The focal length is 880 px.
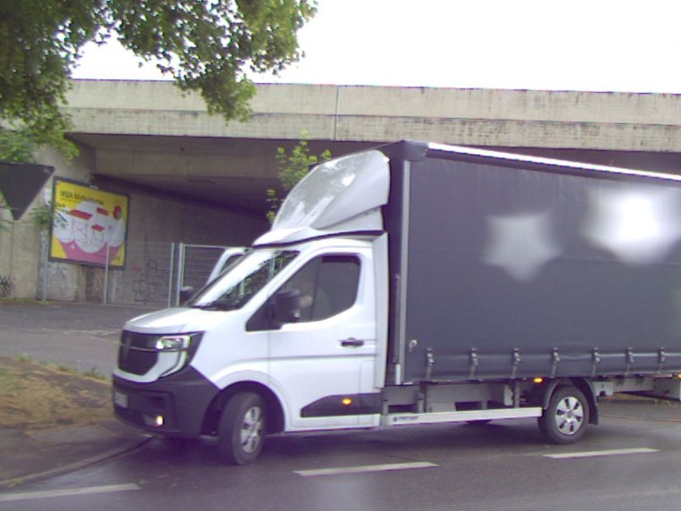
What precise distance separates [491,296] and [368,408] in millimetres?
1898

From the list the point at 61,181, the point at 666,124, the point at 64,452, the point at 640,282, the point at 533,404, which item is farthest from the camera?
the point at 61,181

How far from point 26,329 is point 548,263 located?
1439 cm

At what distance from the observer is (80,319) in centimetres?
2350

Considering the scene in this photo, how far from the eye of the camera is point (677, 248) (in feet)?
36.8

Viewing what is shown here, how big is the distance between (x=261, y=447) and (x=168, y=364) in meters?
1.24

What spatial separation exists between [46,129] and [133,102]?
15.7 metres

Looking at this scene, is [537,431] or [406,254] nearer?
[406,254]

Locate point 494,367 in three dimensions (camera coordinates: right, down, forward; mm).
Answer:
(1760, 1226, 9897)

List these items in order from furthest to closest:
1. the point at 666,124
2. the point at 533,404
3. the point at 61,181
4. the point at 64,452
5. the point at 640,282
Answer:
the point at 61,181 > the point at 666,124 > the point at 640,282 > the point at 533,404 > the point at 64,452

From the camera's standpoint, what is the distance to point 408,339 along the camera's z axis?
9.26 meters

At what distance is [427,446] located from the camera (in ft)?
31.5

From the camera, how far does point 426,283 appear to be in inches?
370

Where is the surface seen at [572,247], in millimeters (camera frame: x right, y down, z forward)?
(2759, -82, 10401)

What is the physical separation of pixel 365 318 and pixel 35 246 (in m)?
23.7

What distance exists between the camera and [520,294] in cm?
995

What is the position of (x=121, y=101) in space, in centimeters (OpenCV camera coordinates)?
(-725, -490, 2969)

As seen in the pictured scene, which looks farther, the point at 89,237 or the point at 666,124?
the point at 89,237

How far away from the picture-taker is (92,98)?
97.8 feet

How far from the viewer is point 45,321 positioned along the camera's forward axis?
75.0 ft

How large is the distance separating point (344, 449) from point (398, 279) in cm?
181

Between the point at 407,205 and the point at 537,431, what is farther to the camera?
the point at 537,431

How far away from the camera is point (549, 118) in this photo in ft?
90.0
